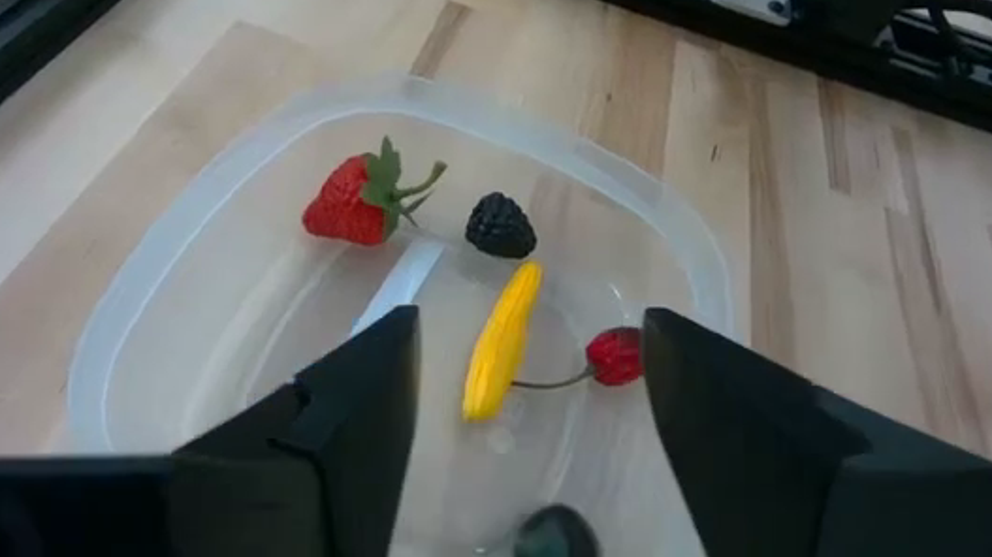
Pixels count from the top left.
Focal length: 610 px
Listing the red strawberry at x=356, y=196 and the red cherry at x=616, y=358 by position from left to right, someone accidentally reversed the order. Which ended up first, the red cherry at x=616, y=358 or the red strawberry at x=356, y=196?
the red cherry

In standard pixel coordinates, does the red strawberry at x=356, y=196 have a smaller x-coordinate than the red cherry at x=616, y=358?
yes

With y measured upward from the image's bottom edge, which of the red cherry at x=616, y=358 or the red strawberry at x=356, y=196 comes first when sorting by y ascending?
the red cherry

